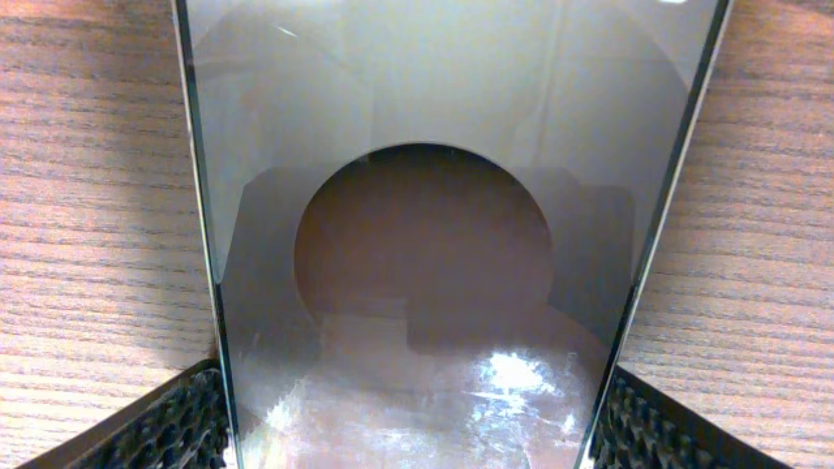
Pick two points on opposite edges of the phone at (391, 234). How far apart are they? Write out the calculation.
Physical size ≈ 8.7 cm
Opposite edges: (203, 234), (657, 234)
Apparent size = 657 − 203 = 454 px
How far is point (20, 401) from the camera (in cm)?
10.0
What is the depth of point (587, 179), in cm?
7.5
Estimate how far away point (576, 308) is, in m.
0.083
